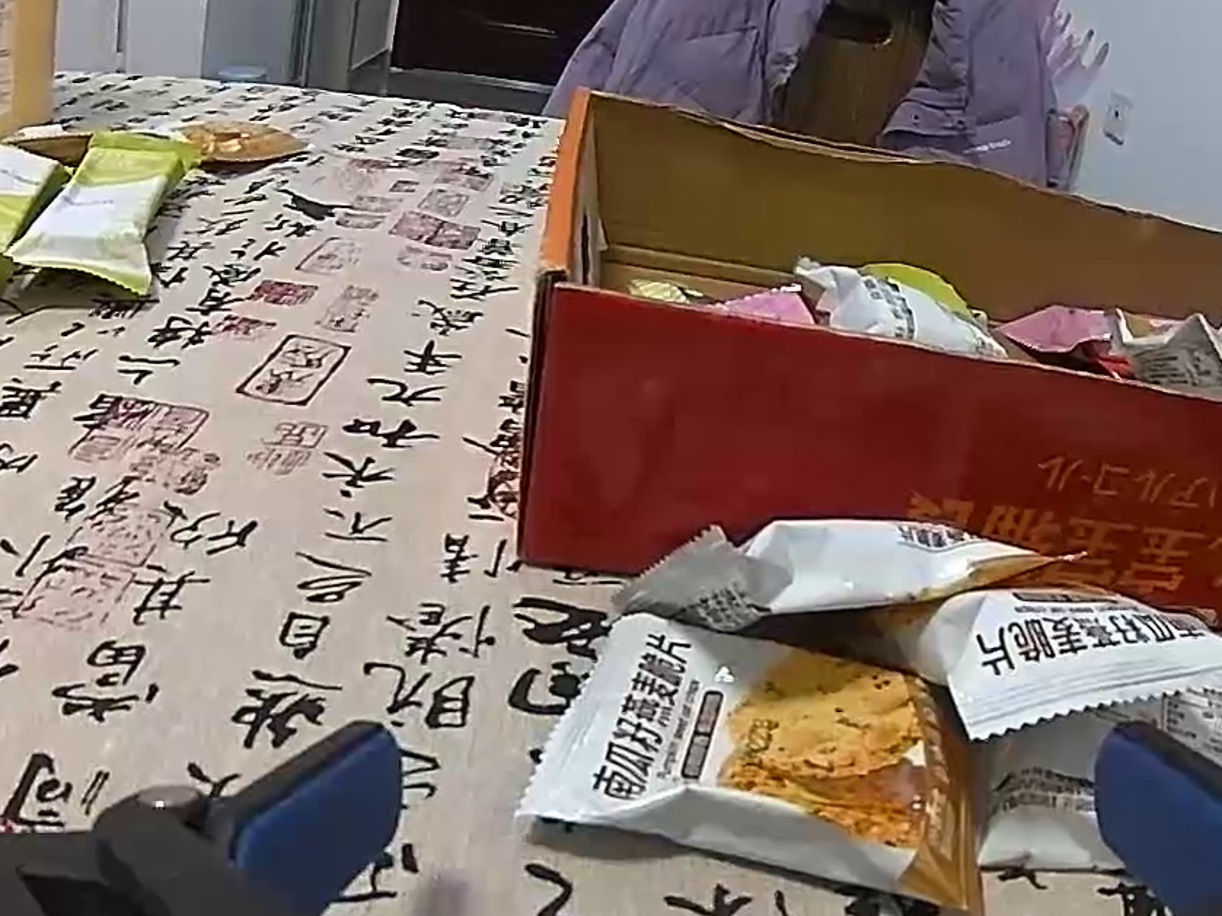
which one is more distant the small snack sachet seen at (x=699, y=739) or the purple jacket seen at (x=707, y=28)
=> the purple jacket
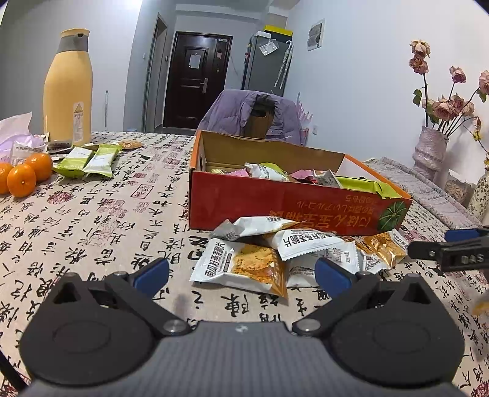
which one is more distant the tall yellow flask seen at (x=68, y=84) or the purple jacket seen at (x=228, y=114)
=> the purple jacket
